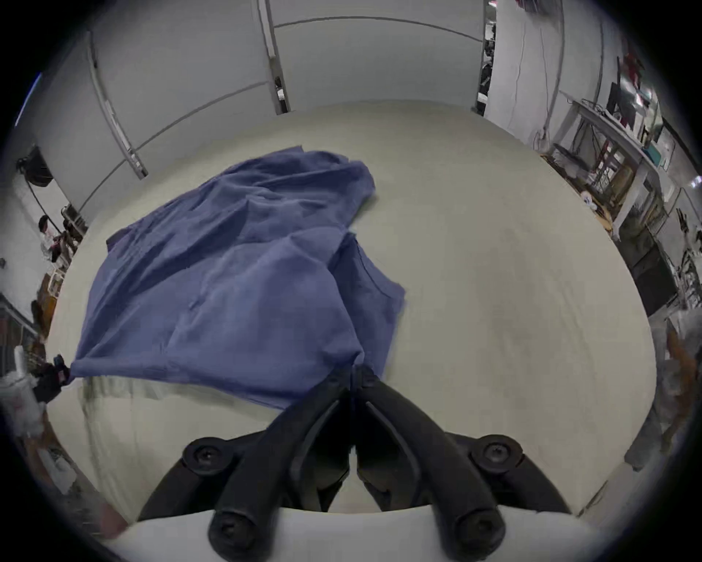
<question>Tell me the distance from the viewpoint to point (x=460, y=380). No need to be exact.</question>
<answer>~0.14 metres.</answer>
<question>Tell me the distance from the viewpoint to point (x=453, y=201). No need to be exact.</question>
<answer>~0.24 metres.</answer>
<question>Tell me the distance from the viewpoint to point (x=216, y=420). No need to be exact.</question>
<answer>~0.13 metres.</answer>
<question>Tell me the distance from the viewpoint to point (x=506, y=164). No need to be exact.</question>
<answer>~0.31 metres.</answer>
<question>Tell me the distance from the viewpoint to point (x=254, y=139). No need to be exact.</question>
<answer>~0.42 metres.</answer>
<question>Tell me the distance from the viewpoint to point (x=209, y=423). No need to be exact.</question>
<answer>~0.13 metres.</answer>
